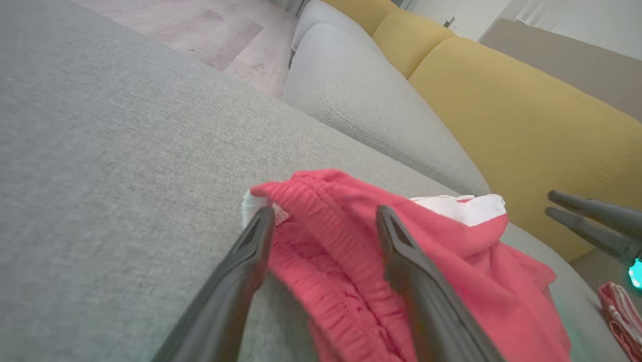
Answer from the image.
**Question:** Along the viewing direction, how far away is the surface at (494,101)? I need it in cm.
**Answer:** 86.8 cm

**Question:** Of the two, the surface at (282,26) and the surface at (170,8), which is closest to the camera?
**Answer:** The surface at (170,8)

**Question:** Which of the surface at (104,349) and the surface at (500,225) is the camera farther from?
**Answer:** The surface at (500,225)

**Question:** Range to the surface at (148,22)? I need it in cm.
**Answer:** 106.2 cm

**Question:** quick q: the surface at (416,70) under 100 cm from the cam? True or false?
**Answer:** False

